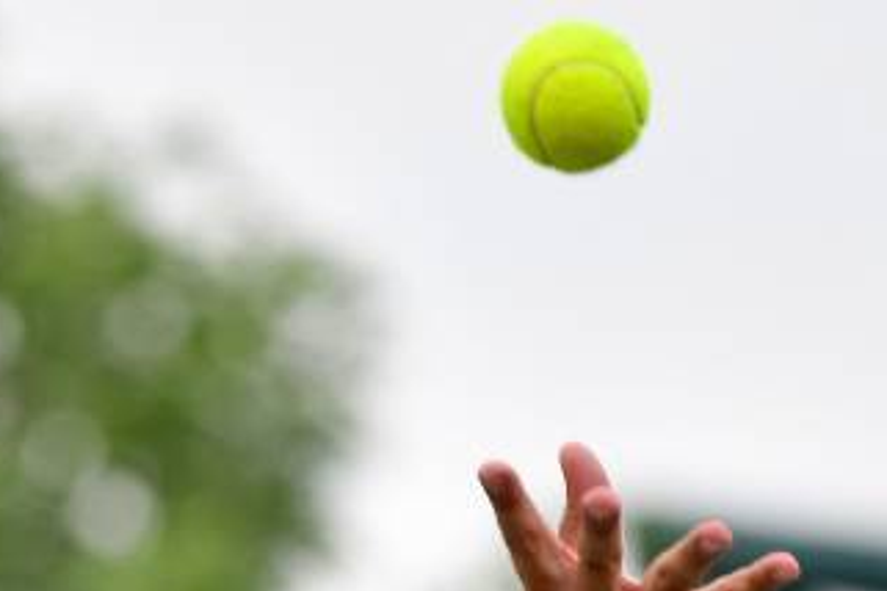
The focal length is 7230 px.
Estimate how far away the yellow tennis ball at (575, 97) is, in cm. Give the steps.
Edges: (575, 20), (575, 175)
True size ~ 18.3 cm
Size in the image = 175 - 20 = 155 px
Depth = focal length * true size / size in the image = 7230 * 18.3 / 155 = 853.6 cm
